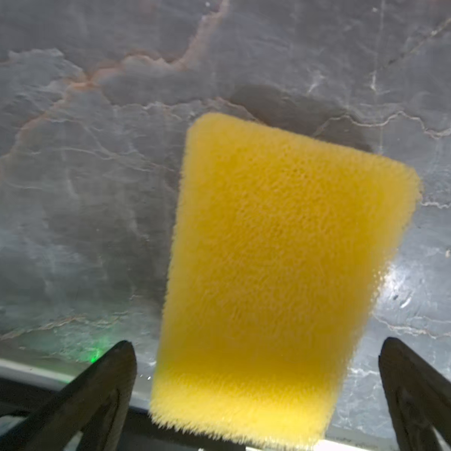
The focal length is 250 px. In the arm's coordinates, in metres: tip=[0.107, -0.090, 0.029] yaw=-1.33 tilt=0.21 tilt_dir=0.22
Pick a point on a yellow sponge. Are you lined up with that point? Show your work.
Yellow sponge: pixel (297, 209)
Spot straight below the gripper: (256, 360)
Offset right in the picture ≈ 0.012 m
Offset up in the picture ≈ 0.054 m
Picture right, in the arm's axes = (cos(yaw), sin(yaw)) = (cos(-1.33), sin(-1.33)) = (0.238, -0.971)
Picture up, in the arm's axes = (-sin(yaw), cos(yaw)) = (0.971, 0.238)
Move = offset right × picture right + offset up × picture up = 0.012 × (0.238, -0.971) + 0.054 × (0.971, 0.238) = (0.055, 0.001) m
New position = tip + move = (0.107, -0.090) + (0.055, 0.001) = (0.162, -0.089) m
Distance to move = √(0.055² + 0.001²) = 0.055 m
Lined up (within 0.02 m)? 0.055 ≥ 0.02, so no
